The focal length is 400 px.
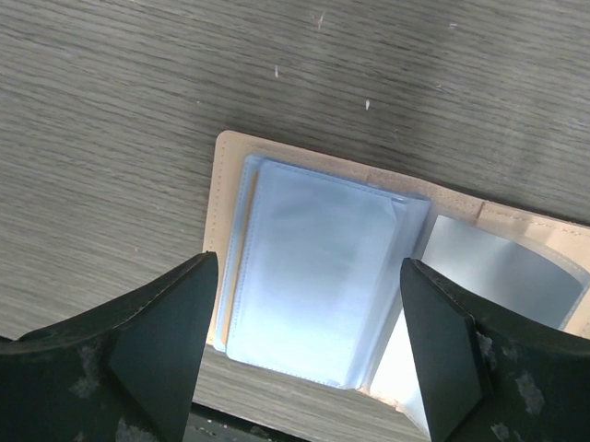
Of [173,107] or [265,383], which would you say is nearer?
[173,107]

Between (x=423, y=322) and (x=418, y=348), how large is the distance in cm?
1.1

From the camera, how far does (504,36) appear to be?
0.410 ft

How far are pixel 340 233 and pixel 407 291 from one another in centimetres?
3.3

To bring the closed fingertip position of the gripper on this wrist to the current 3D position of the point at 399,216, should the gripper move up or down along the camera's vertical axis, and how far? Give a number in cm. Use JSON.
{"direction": "up", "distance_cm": 1.9}

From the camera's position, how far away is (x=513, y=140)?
0.136m

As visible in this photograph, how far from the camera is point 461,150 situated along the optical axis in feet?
0.461

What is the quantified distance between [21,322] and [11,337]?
0.59 inches

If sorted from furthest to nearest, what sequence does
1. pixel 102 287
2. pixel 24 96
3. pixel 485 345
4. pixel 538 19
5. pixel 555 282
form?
pixel 102 287 > pixel 24 96 > pixel 555 282 > pixel 538 19 > pixel 485 345

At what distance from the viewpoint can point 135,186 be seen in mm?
173

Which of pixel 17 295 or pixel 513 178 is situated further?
pixel 17 295

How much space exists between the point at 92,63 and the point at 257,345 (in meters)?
0.136

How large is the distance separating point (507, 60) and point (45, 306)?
23.6 cm

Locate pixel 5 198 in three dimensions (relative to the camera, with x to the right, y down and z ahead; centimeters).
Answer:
(-13.4, -1.0, 18.9)

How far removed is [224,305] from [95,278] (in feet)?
0.225

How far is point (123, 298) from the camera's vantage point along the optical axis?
4.07 inches

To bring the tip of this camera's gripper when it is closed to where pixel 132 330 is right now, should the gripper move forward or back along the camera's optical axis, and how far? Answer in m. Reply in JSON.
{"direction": "back", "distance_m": 0.065}

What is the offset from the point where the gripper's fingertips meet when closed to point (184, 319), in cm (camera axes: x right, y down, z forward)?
(-3.6, 1.2, -3.1)

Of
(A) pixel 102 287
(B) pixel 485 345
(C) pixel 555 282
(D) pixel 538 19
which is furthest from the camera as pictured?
(A) pixel 102 287

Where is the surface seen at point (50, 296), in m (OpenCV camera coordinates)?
(-0.124, 0.038, 0.207)

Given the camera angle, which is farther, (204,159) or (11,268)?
(11,268)

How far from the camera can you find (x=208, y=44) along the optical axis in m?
0.145

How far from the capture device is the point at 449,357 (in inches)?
3.78

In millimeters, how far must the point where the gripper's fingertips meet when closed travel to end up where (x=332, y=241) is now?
15

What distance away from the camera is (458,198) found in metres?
0.144

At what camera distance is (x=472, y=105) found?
0.441ft

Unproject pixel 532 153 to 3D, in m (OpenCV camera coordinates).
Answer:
(0.084, -0.024, 0.136)
